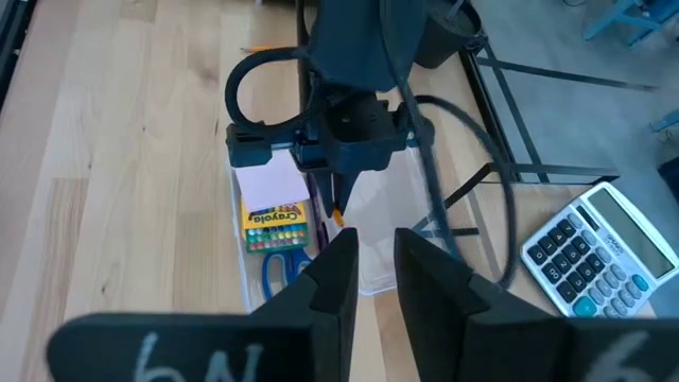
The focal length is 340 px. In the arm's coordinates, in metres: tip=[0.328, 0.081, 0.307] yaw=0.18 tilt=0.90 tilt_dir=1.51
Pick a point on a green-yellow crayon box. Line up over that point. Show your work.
Green-yellow crayon box: at (274, 225)
Where the gripper would land: (265, 340)
Gap right in the image ~ -0.008 m, ignoring height (the point only appears right of the landing spot because of the viewpoint)
Gap up in the image ~ 0.119 m
Image right, in the arm's axes = (cos(yaw), sin(yaw)) = (cos(0.18), sin(0.18)) = (0.984, 0.179)
Image up, in the arm's axes = (-sin(yaw), cos(yaw)) = (-0.179, 0.984)
Move = gap right * image right + gap up * image up = -0.008 * (0.984, 0.179) + 0.119 * (-0.179, 0.984) = (-0.029, 0.116) m
Goal = tip + move = (0.328, 0.081) + (-0.029, 0.116) = (0.299, 0.197) m
Distance to move = sqrt((-0.029)**2 + 0.116**2) = 0.120 m
Lined up already (within 0.02 m)? 0.120 >= 0.02, so no
